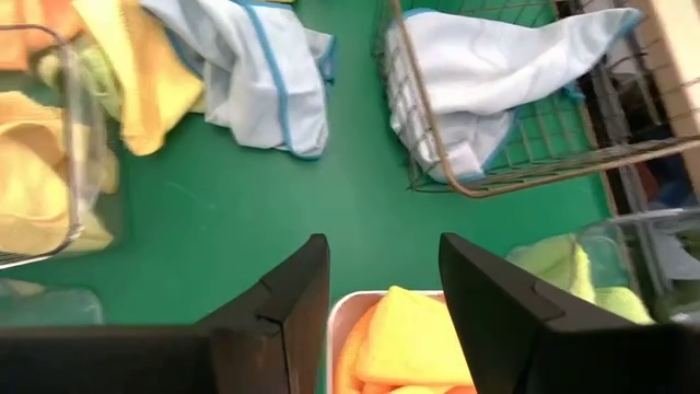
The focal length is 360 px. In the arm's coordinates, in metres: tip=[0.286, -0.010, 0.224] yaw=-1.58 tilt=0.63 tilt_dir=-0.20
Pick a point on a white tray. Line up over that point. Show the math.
White tray: pixel (341, 303)
Where the gripper would land: (325, 279)
Offset right in the image ≈ 0.006 m
Offset up in the image ≈ -0.019 m
Image right, in the arm's axes = (cos(yaw), sin(yaw)) = (cos(-1.58), sin(-1.58)) = (-0.009, -1.000)
Image up, in the arm's axes = (-sin(yaw), cos(yaw)) = (1.000, -0.009)
Move = offset right · image right + offset up · image up = 0.006 · (-0.009, -1.000) + (-0.019) · (1.000, -0.009) = (-0.019, -0.006) m
New position = tip + move = (0.286, -0.010) + (-0.019, -0.006) = (0.267, -0.016) m
Distance to move = √((-0.019)² + (-0.006)²) = 0.01992 m
Lined up before the move (within 0.02 m)? 0.01992 < 0.02, so yes
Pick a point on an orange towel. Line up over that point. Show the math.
Orange towel: pixel (399, 342)
Where the gripper would land: (325, 279)
Offset right in the image ≈ 0.045 m
Offset up in the image ≈ -0.044 m
Image right, in the arm's axes = (cos(yaw), sin(yaw)) = (cos(-1.58), sin(-1.58)) = (-0.009, -1.000)
Image up, in the arm's axes = (-sin(yaw), cos(yaw)) = (1.000, -0.009)
Move = offset right · image right + offset up · image up = 0.045 · (-0.009, -1.000) + (-0.044) · (1.000, -0.009) = (-0.044, -0.045) m
New position = tip + move = (0.286, -0.010) + (-0.044, -0.045) = (0.242, -0.055) m
Distance to move = √((-0.044)² + (-0.045)²) = 0.063 m
Lined up before the move (within 0.02 m)? 0.063 ≥ 0.02, so no
